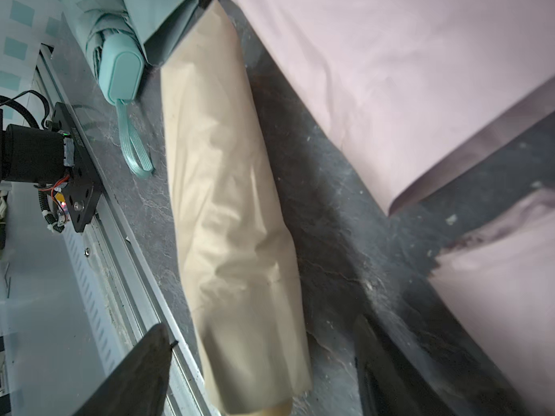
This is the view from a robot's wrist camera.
[INFO] camera-to-pixel (27, 326) distance: 44.3 centimetres
[INFO] pixel (149, 111) range from camera: 23.1 centimetres
[INFO] pixel (466, 301) distance from lens: 7.3 centimetres
[INFO] depth diff pixel (103, 131) - pixel (397, 276): 17.0 centimetres
[INFO] Euclidean pixel (518, 188)–pixel (149, 111): 24.9 centimetres
[INFO] pixel (15, 4) camera distance: 40.5 centimetres
[INFO] pixel (518, 188) distance to camera: 9.5 centimetres
[INFO] true distance pixel (15, 4) to pixel (27, 326): 51.5 centimetres
